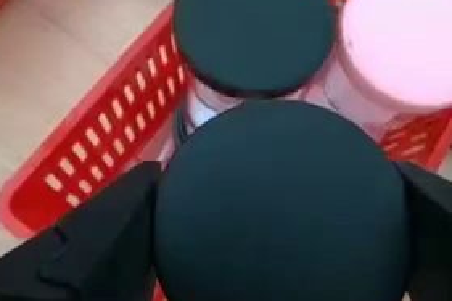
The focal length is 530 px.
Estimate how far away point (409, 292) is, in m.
0.093
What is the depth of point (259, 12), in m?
0.156
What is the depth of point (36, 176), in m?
0.177
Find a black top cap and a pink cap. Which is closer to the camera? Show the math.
Black top cap: at (282, 243), depth ≈ 8.5 cm
Pink cap: at (410, 28), depth ≈ 15.9 cm
Compare the depths: 8.5 < 15.9
Closer: black top cap
